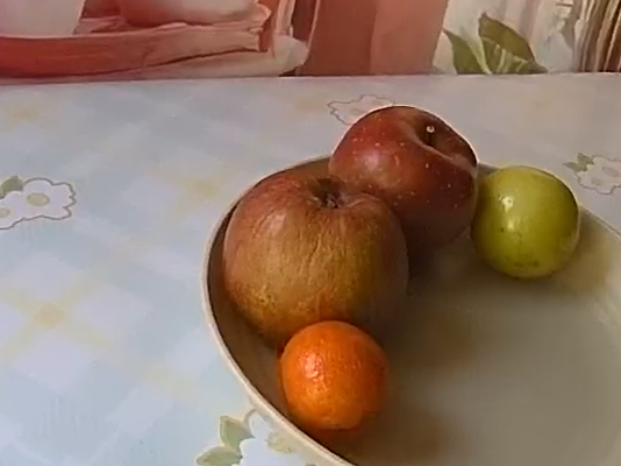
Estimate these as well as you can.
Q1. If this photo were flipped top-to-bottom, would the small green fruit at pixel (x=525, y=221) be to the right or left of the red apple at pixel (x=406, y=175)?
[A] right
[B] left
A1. A

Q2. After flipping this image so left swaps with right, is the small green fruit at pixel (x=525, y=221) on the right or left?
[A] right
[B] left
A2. B

